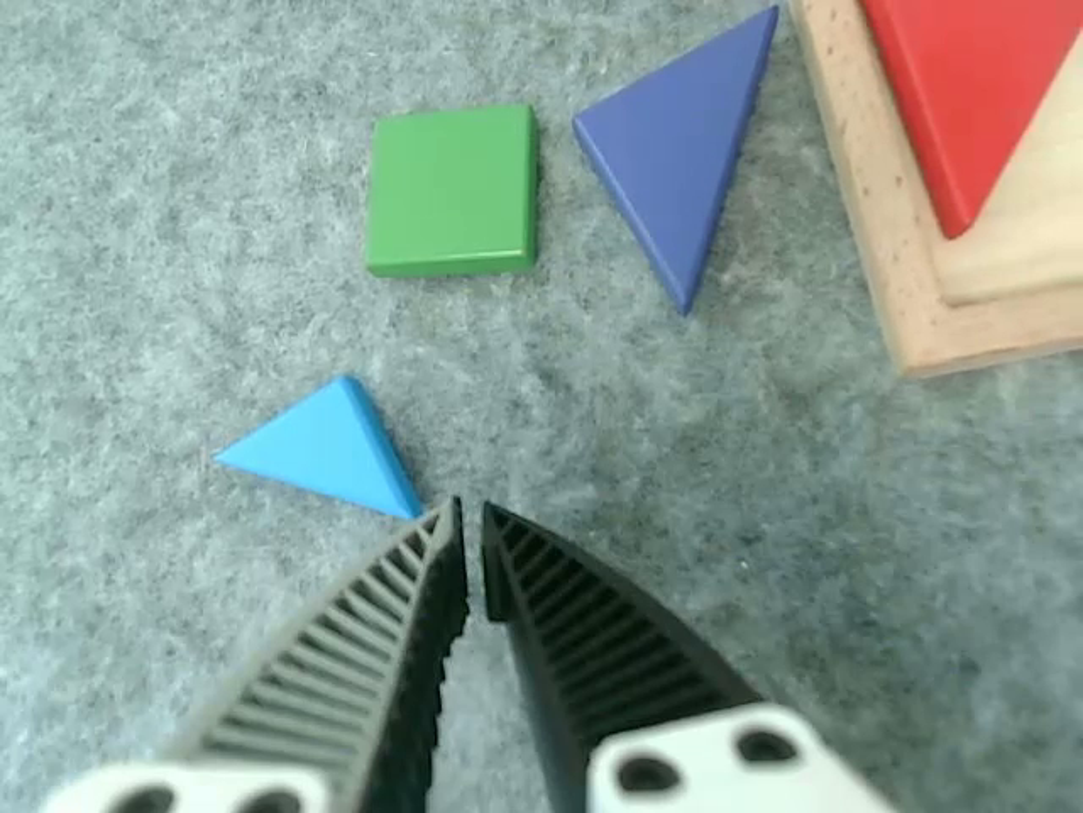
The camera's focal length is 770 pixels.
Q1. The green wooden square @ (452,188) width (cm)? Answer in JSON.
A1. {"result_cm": 3.7}

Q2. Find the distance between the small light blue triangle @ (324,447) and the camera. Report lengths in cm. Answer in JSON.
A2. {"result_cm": 16.2}

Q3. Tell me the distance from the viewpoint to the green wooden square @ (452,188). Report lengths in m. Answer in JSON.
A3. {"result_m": 0.163}

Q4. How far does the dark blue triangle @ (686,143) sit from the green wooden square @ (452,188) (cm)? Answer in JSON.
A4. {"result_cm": 4.9}

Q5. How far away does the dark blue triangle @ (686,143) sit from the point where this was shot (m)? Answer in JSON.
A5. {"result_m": 0.159}

